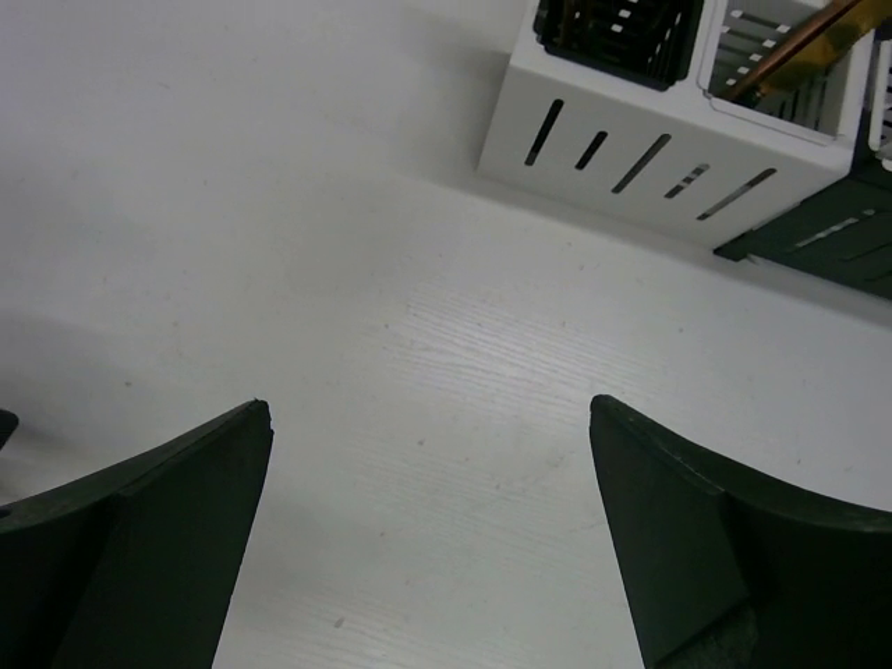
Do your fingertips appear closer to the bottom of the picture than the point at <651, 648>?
No.
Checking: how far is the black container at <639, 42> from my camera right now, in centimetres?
The estimated depth of the black container at <639, 42> from the camera is 34.1 centimeters.
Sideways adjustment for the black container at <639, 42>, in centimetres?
The side-to-side move that centers the gripper on the black container at <639, 42> is 12.6 centimeters right.
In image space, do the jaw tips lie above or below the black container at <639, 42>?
The jaw tips appear below the black container at <639, 42> in the frame.
